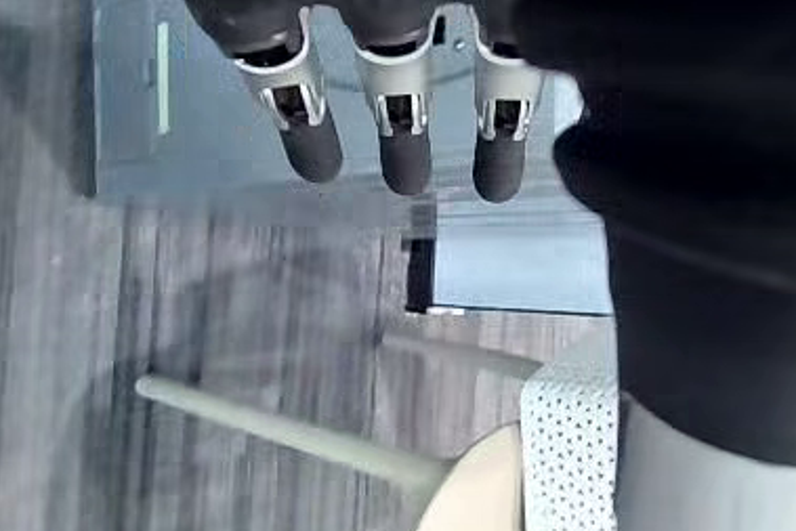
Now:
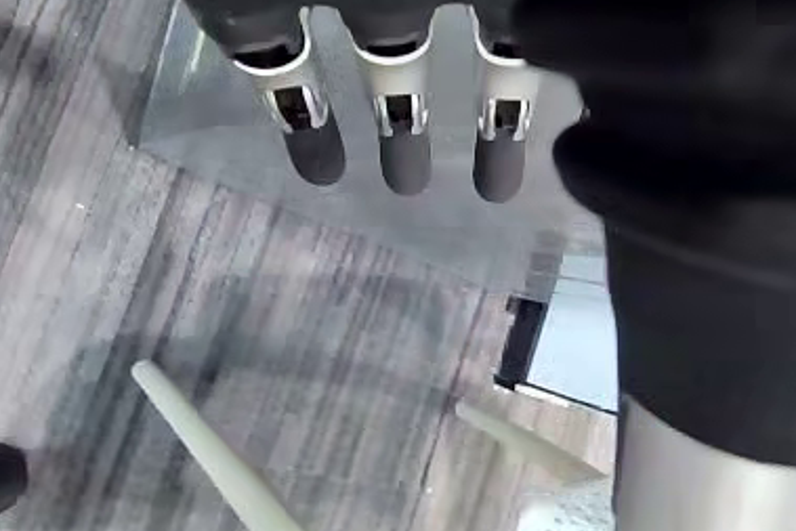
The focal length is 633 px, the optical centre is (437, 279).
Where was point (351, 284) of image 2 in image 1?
[283, 264]
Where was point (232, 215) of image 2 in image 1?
[178, 233]
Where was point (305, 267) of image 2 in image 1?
[245, 260]
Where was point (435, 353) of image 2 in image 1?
[358, 301]
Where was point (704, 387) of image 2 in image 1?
on the gripper
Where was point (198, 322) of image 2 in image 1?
[174, 331]
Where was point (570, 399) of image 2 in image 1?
[465, 308]
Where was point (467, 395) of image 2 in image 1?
[388, 327]
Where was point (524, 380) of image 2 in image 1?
[430, 304]
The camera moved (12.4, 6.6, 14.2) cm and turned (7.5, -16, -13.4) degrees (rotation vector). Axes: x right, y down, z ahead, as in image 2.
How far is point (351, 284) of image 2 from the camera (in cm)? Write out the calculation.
Same point in image 1: (283, 264)
Lens distortion: small
Without the rotation = (283, 264) rotated by (-7.5, 16, 13.4) degrees = (459, 332)
Parallax in x = 459 - 351 = 108 px
Pixels from centre = 459 - 437 = 22 px
Depth = (focal length * move right - pixels from centre * move ahead) / parallax = (633 * 12.4 - 22 * 14.2) / 108 = (7849.2 - 312.4) / 108 = 7536.8 / 108 = 69.8 cm
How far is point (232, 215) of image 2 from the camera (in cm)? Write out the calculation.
Same point in image 1: (178, 233)
Lens distortion: small
Without the rotation = (178, 233) rotated by (-7.5, 16, 13.4) degrees = (374, 281)
Parallax in x = 374 - 232 = 142 px
Pixels from centre = 374 - 437 = -63 px
Depth = (focal length * move right - pixels from centre * move ahead) / parallax = (633 * 12.4 - (-63) * 14.2) / 142 = (7849.2 - (-894.6)) / 142 = 8743.8 / 142 = 61.6 cm
